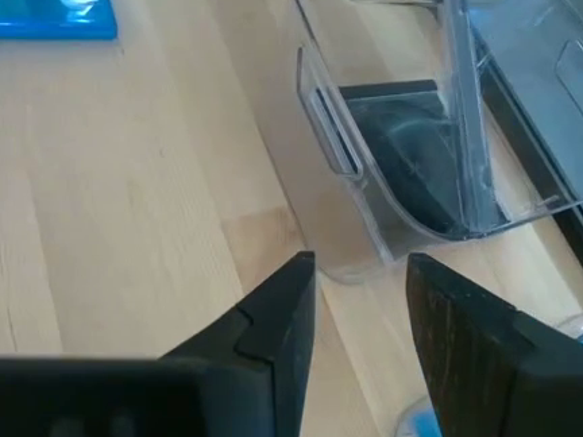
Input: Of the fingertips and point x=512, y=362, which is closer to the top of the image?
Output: The fingertips.
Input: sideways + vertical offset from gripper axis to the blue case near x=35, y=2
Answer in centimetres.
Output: Left: 18.9cm, up: 8.1cm.
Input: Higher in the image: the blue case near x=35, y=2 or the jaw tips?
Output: The blue case near x=35, y=2.
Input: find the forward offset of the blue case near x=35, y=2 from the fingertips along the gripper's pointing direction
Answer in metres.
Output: Roughly 0.203m.
